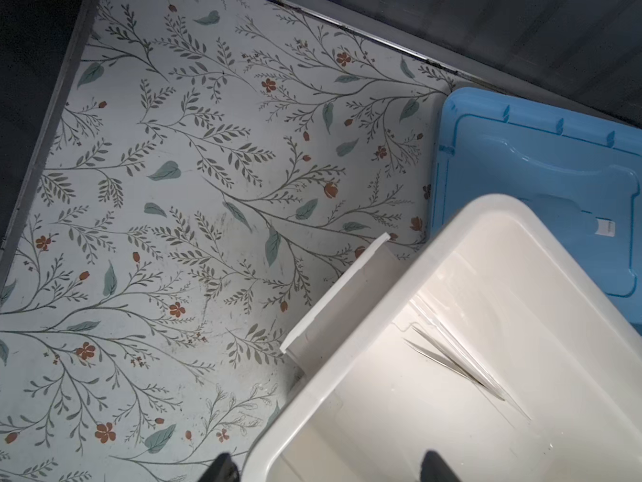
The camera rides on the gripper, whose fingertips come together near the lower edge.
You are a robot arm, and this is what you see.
1. What's the spacing between the jaw tips and the white bin at (598, 465)?
(A) 383 millimeters
(B) 609 millimeters
A
